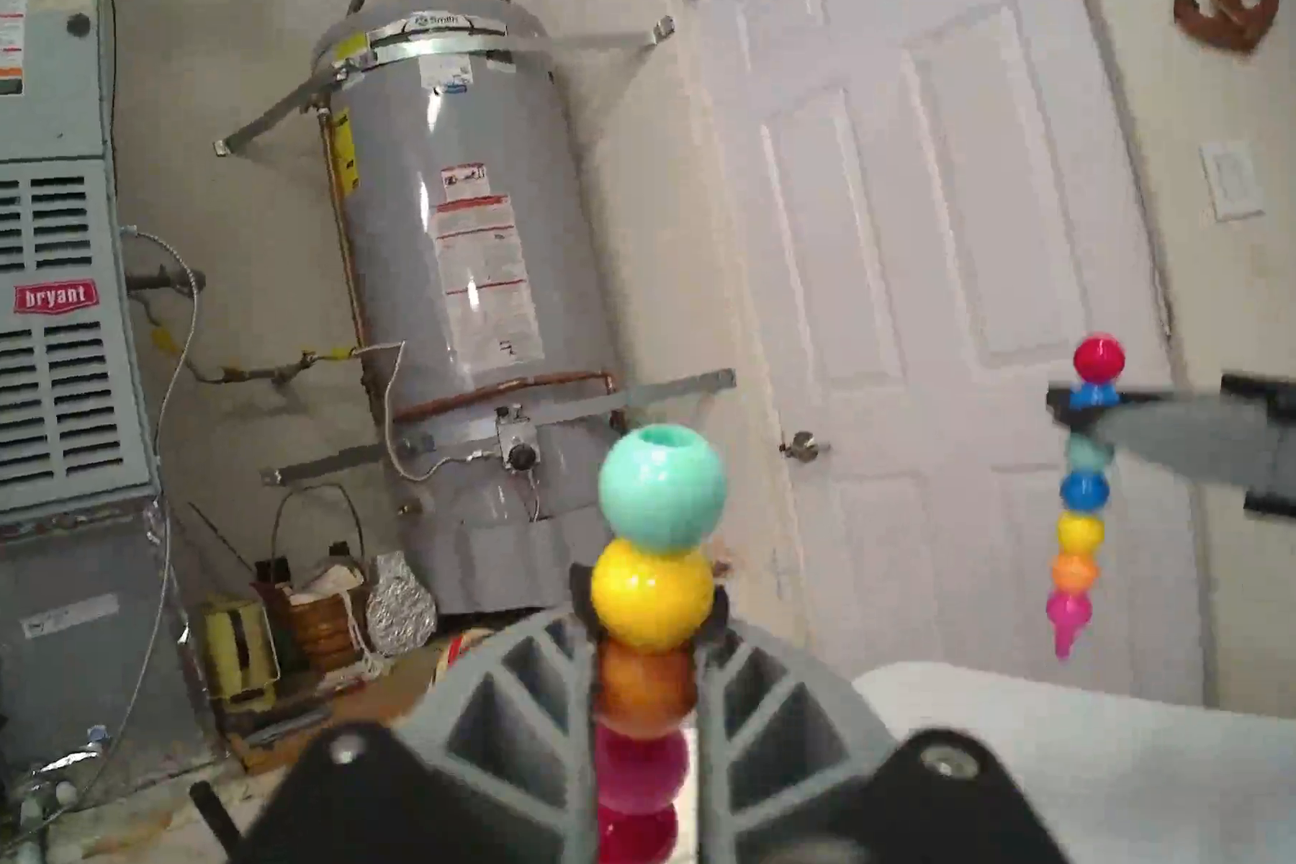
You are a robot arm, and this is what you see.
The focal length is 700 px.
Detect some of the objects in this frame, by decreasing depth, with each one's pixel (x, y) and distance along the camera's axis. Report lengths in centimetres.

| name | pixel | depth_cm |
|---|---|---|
| wicker basket | [323, 629] | 135.9 |
| white light switch | [1233, 184] | 87.2 |

